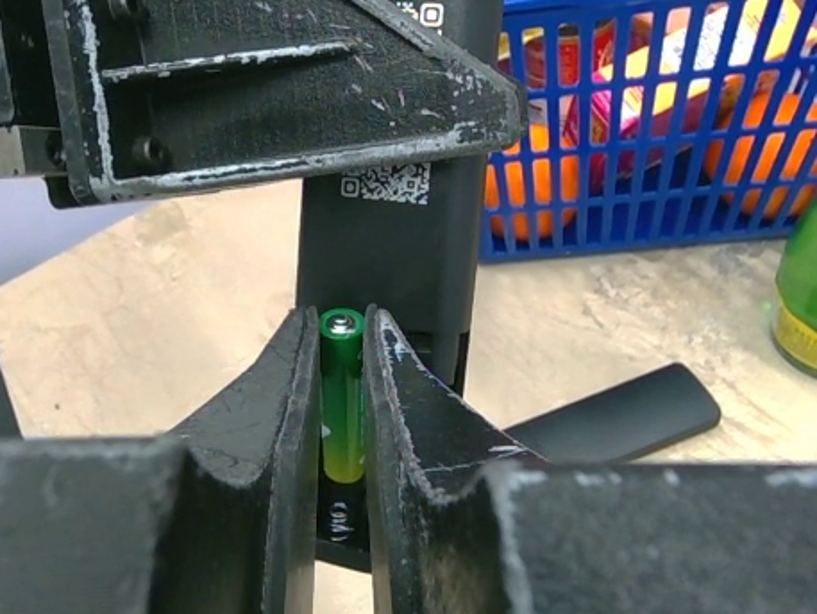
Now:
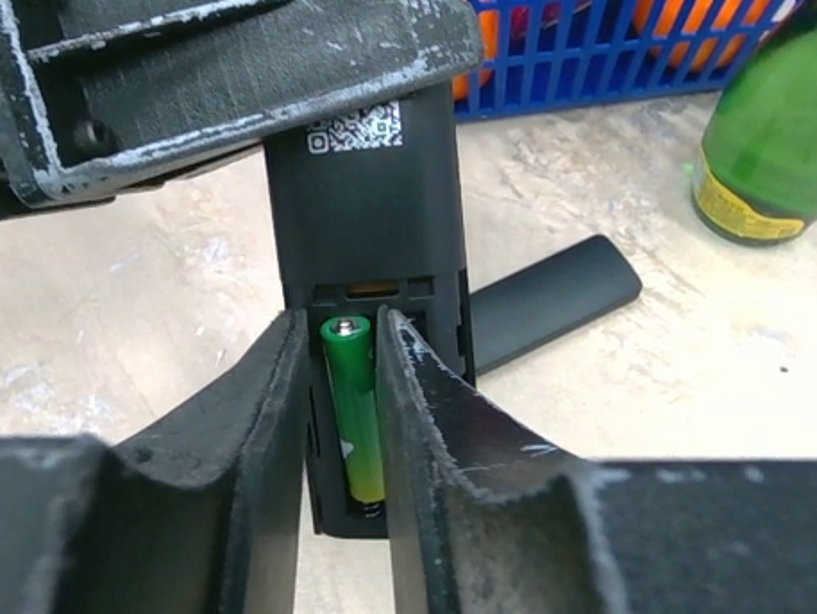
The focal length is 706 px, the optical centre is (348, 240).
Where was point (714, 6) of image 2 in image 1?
[780, 157]
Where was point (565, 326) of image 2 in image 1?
[644, 447]
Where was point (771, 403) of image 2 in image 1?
out of view
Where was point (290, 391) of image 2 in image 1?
on the gripper
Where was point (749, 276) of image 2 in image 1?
out of view
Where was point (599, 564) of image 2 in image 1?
on the gripper
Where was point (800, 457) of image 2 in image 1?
on the gripper
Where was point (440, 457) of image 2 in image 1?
on the gripper
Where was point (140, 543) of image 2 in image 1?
on the gripper
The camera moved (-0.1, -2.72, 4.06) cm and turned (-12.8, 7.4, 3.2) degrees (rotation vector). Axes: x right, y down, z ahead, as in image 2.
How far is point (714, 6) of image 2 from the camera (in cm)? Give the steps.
Match in image 1: (780, 157)
Lens distortion: small
Corrected for the turn = (780, 157) rotated by (12.8, -7.4, -3.2) degrees = (673, -20)
Parallax in x = 673 − 714 = -41 px
Pixels from centre = 673 − 348 = 325 px
Depth = (focal length × move right − pixels from centre × move ahead) ÷ parallax = (706 × (-0.1) − 325 × 4.06) ÷ (-41) = (-70.6 − 1319.5) ÷ (-41) = -1390.1 ÷ (-41) = 33.9 cm
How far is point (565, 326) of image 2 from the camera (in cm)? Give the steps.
Match in image 1: (644, 447)
Lens distortion: small
Corrected for the turn = (644, 447) rotated by (12.8, -7.4, -3.2) degrees = (539, 265)
Parallax in y = 265 − 326 = -61 px
Pixels from centre = 265 − 240 = 25 px
Depth = (focal length × move down − pixels from centre × move ahead) ÷ parallax = (706 × (-2.72) − 25 × 4.06) ÷ (-61) = (-1920.32 − 101.5) ÷ (-61) = -2021.82 ÷ (-61) = 33.1 cm
